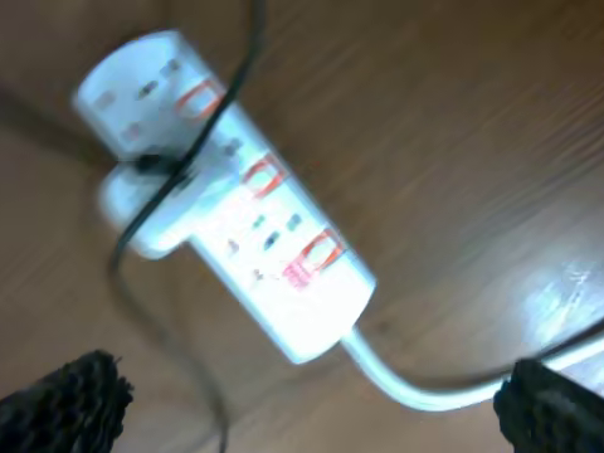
> The spot at 436,293 — depth? Use centimetres.
26.1 cm
> camera to the socket at 243,215 distance pls
Use centimetres.
23.7 cm
> How far away from the viewer does the spot at 402,195 sit? Use centimetres.
25.5 cm
> distance from the adapter at 150,215 to the socket at 243,215? Use centimetres.
5.1 cm
